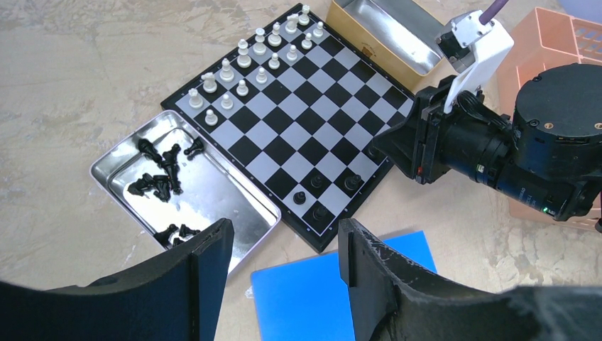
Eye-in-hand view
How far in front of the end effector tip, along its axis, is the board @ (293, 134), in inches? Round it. 9 inches
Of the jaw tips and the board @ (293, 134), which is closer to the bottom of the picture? the jaw tips
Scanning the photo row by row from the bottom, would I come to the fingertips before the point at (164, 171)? yes
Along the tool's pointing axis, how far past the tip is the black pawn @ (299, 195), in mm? 149 millimeters
